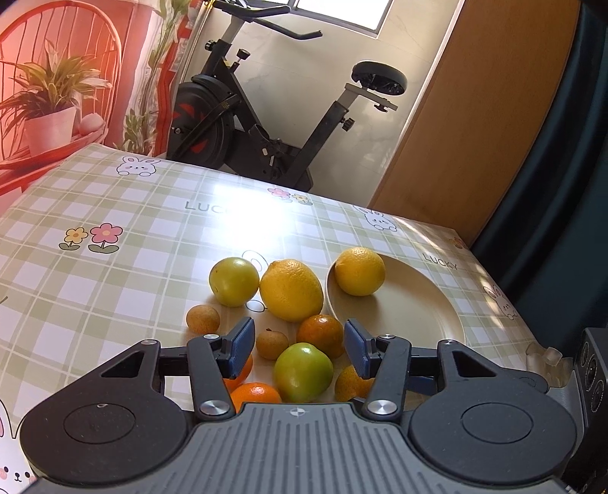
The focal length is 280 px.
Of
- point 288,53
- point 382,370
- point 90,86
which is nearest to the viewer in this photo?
point 382,370

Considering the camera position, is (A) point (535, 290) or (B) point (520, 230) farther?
(B) point (520, 230)

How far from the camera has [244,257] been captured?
331mm

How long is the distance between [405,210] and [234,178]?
46.8 cm

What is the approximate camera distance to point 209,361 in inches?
3.36

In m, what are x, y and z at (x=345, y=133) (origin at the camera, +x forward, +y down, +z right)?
(1.292, -0.600, 0.235)

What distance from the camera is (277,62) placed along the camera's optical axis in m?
1.144

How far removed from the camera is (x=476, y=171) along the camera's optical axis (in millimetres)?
595

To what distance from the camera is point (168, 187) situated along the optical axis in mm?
391

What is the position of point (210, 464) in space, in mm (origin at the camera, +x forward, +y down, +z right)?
(40, 38, -16)

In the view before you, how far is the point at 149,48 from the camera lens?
584mm

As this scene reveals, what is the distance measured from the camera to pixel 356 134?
129.4 cm

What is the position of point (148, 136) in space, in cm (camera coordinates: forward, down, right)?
(89.6, -45.1, -56.3)

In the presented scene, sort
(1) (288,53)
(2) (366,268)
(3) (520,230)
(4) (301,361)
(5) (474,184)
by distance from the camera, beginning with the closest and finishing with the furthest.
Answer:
(4) (301,361) < (2) (366,268) < (3) (520,230) < (5) (474,184) < (1) (288,53)

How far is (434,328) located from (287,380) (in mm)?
231

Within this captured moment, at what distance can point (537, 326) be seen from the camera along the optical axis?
17.20 inches

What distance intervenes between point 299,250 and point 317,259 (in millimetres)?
26

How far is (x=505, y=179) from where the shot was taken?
0.570 meters

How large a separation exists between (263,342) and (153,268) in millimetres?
141

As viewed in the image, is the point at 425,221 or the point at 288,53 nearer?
the point at 425,221

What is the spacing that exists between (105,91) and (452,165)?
880 millimetres

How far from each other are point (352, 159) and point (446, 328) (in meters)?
1.204
